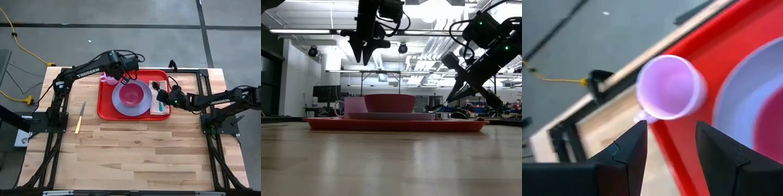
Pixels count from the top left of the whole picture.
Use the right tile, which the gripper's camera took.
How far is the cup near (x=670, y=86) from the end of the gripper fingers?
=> 8.1 inches
